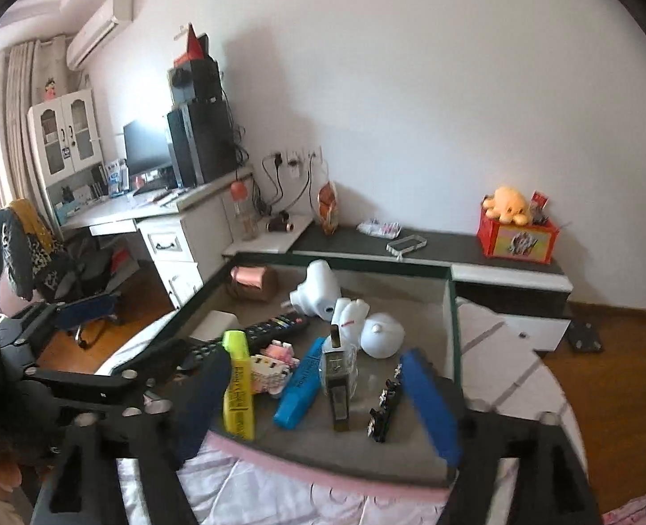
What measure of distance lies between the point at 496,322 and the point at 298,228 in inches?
40.60

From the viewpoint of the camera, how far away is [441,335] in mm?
262

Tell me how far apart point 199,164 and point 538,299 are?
1443 millimetres

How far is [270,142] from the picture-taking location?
1198 millimetres

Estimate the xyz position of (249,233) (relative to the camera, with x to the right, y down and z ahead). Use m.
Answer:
(-0.321, -0.129, 1.172)

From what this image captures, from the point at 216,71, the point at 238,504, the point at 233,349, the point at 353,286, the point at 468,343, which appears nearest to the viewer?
the point at 238,504

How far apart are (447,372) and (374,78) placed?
111.9 centimetres

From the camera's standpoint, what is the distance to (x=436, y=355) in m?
0.24

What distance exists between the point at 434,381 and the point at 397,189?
1.15 m

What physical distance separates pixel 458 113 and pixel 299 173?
76.2 centimetres

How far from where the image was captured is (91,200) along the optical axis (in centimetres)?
150.5

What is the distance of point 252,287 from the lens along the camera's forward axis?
0.33 meters

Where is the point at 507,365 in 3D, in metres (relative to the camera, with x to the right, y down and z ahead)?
(0.186, 0.099, 0.215)

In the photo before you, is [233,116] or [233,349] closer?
[233,349]

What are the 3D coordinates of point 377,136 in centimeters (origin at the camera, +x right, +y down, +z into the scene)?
(22.8, -52.9, 105.1)

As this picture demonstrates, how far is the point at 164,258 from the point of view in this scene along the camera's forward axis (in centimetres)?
102.5

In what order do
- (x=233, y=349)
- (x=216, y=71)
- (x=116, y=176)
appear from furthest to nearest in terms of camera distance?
(x=116, y=176), (x=216, y=71), (x=233, y=349)

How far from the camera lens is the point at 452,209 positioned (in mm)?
1102

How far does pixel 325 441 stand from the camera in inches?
7.12

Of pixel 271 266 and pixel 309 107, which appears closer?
pixel 271 266

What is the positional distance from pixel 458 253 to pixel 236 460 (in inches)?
40.69

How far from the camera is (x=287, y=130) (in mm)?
1145

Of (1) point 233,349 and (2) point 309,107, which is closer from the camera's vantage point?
(1) point 233,349
